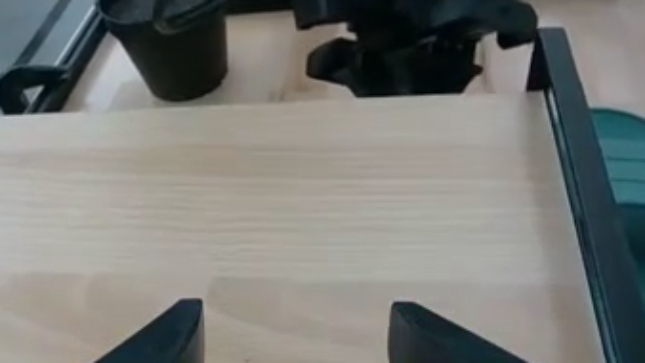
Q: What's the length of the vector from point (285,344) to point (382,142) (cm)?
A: ~11.1 centimeters
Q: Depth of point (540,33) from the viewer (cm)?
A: ~28.0 centimeters
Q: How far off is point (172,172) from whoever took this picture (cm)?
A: ~28.8 centimeters
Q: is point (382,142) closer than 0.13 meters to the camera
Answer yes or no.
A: no
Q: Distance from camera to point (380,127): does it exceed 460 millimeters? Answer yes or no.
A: no
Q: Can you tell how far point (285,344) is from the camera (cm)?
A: ~21.5 centimeters
